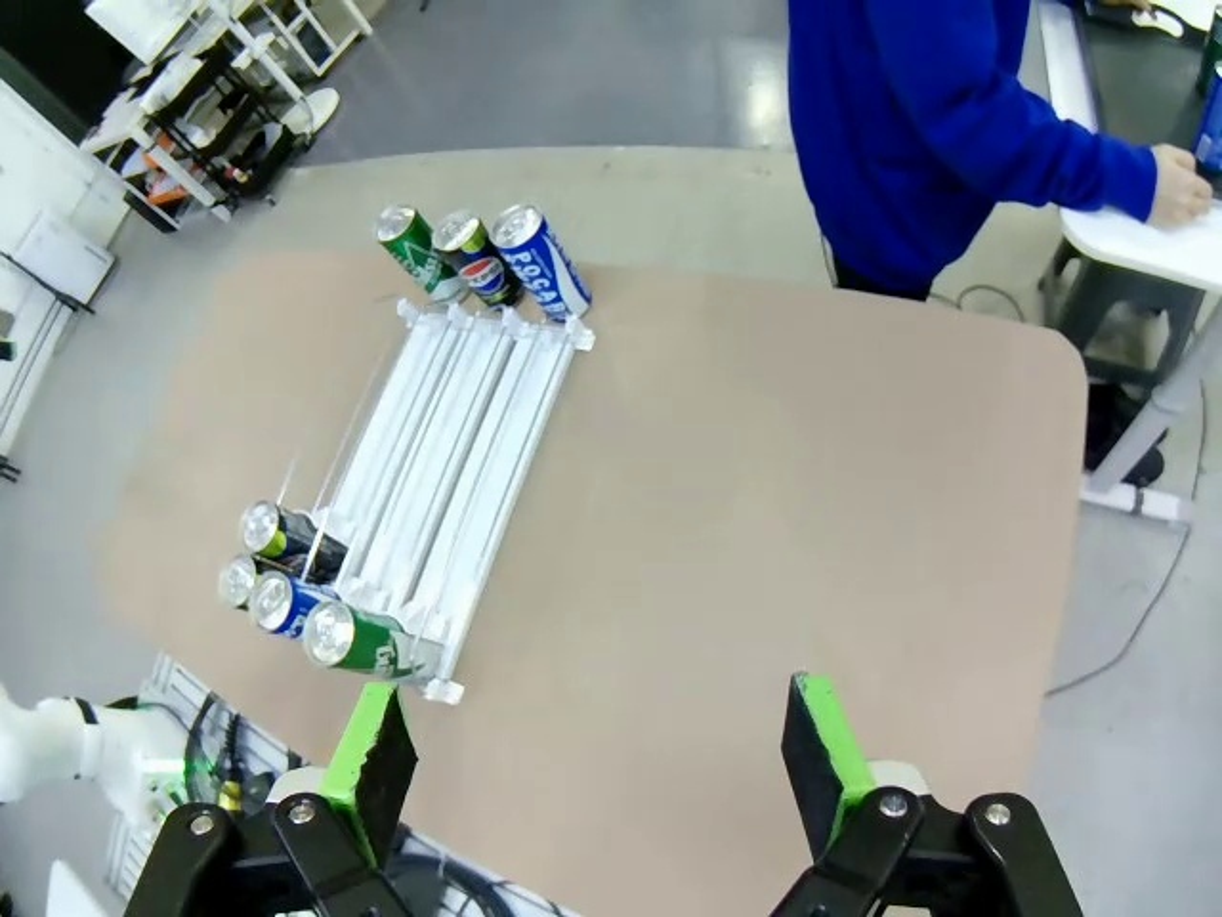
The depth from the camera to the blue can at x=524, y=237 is 59.1 centimeters.
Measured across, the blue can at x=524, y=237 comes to 4.6 centimeters.
